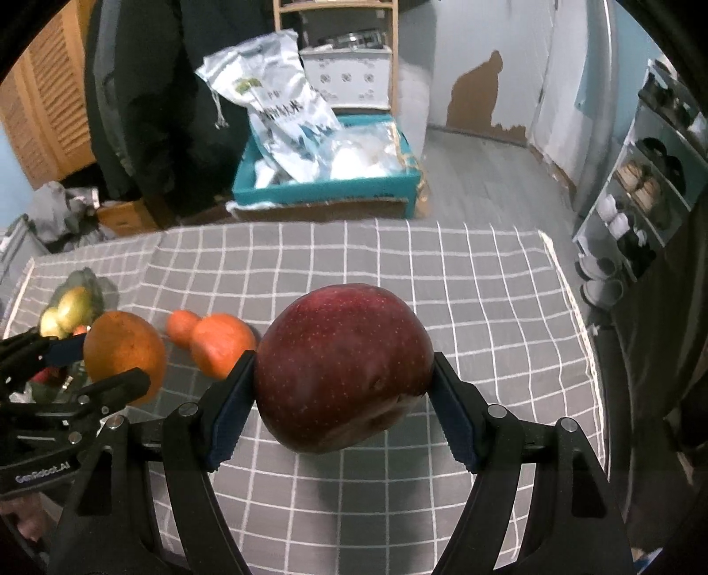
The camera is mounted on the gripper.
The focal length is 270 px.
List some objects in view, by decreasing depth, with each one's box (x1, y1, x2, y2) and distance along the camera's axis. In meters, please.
white storage box: [300, 47, 392, 110], 0.528 m
teal box: [232, 115, 422, 218], 0.463 m

